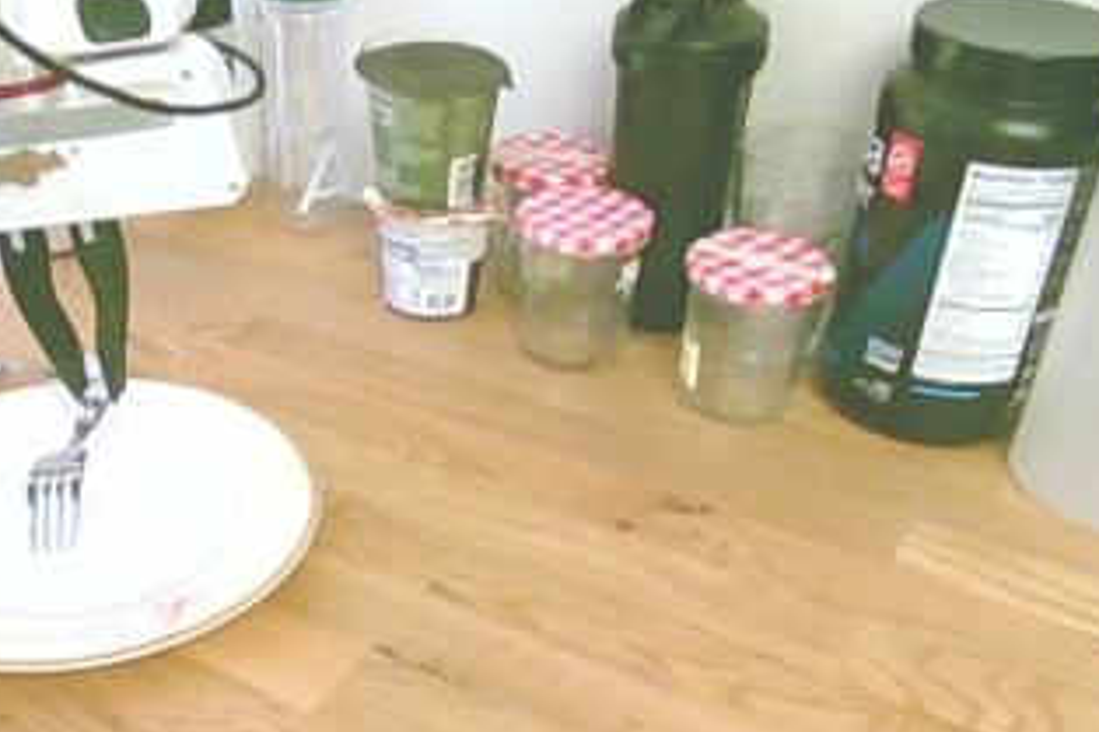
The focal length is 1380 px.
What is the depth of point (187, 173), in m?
0.641
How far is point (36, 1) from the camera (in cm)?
58.4
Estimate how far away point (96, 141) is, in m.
0.636
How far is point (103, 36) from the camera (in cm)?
59.5
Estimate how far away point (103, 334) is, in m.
0.696
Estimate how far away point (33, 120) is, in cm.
63.5
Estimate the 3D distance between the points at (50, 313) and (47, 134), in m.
0.091
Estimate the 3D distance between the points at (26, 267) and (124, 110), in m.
0.097
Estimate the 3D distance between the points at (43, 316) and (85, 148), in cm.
9.3
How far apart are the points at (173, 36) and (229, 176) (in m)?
0.067
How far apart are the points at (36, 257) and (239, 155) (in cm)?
11.6
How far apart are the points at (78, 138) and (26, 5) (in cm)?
6.6
